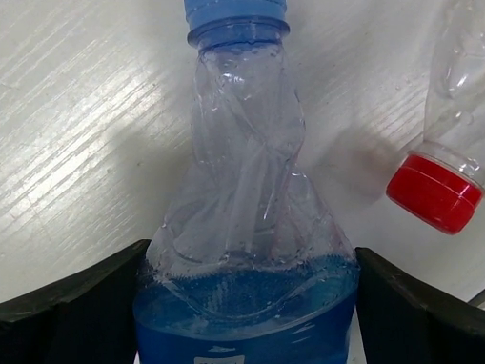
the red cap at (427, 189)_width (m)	0.02
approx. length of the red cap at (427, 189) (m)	0.03
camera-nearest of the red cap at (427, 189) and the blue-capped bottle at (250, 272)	blue-capped bottle
